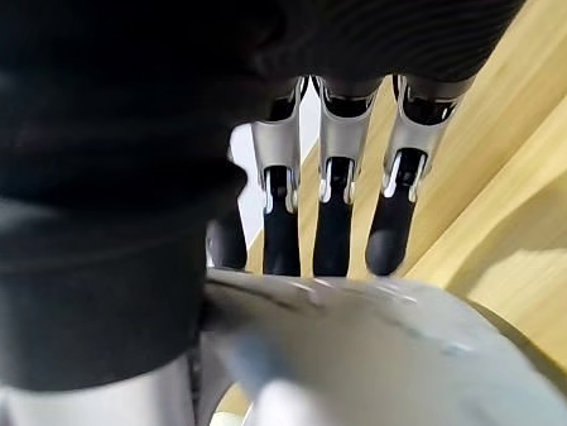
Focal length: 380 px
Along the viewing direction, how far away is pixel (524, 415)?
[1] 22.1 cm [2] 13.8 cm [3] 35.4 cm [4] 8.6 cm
4
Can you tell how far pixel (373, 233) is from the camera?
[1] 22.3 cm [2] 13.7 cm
2
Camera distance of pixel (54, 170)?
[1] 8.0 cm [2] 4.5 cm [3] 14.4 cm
2
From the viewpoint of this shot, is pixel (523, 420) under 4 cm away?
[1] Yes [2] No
2
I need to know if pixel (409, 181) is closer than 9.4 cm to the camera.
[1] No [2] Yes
1
